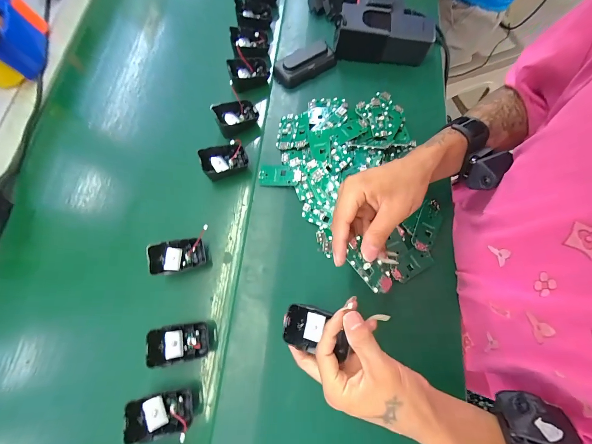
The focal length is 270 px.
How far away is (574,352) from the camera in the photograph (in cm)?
19.6

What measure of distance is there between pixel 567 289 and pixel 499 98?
243 mm

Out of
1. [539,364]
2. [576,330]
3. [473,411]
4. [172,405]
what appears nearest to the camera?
[576,330]

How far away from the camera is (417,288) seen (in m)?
0.400

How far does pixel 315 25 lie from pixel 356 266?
0.460m

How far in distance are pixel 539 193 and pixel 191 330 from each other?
0.392 meters

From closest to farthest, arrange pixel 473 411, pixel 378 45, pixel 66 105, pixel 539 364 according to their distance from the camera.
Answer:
pixel 539 364
pixel 473 411
pixel 378 45
pixel 66 105

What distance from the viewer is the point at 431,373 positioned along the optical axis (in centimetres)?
35.5

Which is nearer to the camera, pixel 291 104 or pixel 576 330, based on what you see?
pixel 576 330

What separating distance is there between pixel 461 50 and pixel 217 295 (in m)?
0.876

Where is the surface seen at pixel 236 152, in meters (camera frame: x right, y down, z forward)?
(-0.092, -0.108, 0.417)

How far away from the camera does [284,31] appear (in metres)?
0.503

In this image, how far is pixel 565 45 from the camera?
0.258 meters

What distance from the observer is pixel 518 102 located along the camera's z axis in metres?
0.322

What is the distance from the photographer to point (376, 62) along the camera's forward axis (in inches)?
18.65

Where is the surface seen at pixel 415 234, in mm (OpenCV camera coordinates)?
(167, 17, 373)

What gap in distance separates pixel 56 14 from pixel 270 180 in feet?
1.992

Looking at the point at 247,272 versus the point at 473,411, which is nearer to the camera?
the point at 473,411

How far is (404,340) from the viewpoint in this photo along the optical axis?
1.262 ft

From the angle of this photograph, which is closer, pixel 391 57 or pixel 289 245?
pixel 289 245

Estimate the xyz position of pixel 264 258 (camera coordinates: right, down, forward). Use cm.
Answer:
(-4.4, 5.0, 36.5)

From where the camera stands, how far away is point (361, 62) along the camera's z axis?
0.478 meters

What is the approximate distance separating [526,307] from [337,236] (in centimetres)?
17.5
